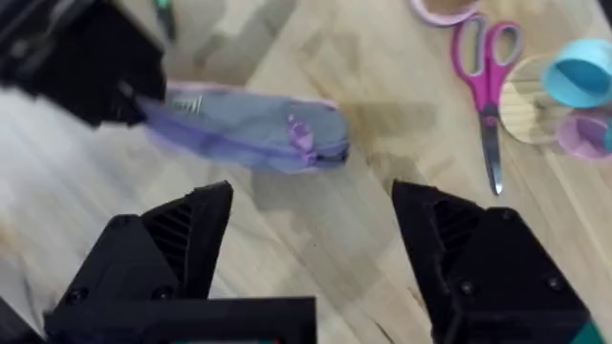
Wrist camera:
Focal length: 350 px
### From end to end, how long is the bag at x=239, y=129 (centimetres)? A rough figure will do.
18 cm.

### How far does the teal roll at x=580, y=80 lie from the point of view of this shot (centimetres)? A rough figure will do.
32 cm.

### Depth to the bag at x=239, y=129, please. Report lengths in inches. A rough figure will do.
12 in.

